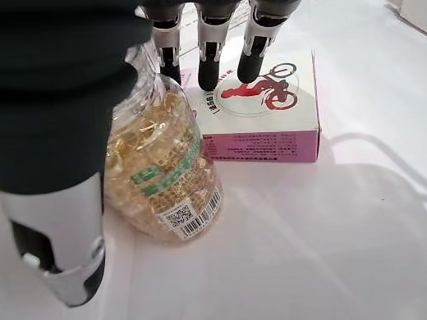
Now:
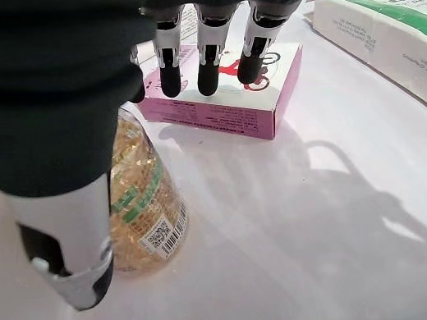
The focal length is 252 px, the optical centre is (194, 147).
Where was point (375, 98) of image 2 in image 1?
out of view
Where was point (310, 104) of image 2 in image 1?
[395, 105]
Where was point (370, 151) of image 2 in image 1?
out of view
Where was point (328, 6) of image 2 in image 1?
out of view
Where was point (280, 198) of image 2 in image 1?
[350, 216]
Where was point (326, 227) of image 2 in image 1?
[412, 261]
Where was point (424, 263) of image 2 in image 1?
out of view
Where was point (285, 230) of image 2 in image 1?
[355, 255]
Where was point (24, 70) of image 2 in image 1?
on the gripper
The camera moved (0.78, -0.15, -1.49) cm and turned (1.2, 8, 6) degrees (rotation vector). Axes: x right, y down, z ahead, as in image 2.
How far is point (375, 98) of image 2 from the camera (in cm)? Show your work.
Match in image 1: out of view, so can't triangulate
Depth by eye: about 14.1 cm
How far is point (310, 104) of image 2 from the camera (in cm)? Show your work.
Match in image 1: (395, 105)
Lens distortion: small
Without the rotation = (395, 105) rotated by (-1.2, -8, -6) degrees = (338, 97)
Disparity in x = 338 - 310 = 28 px
Pixels from centre = 338 - 194 = 144 px
Depth = (focal length * move right - pixels from centre * move ahead) / disparity = (252 * 0.78 - 144 * (-1.49)) / 28 = (196.56 - (-214.56)) / 28 = 411.12 / 28 = 14.7 cm
